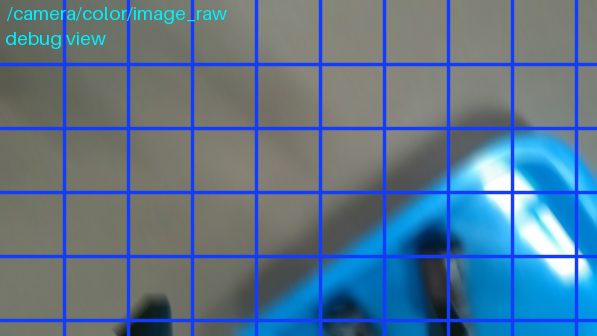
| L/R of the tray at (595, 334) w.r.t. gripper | Right. |
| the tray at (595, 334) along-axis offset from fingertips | 0.120 m. |
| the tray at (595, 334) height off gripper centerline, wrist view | 0.065 m down. |
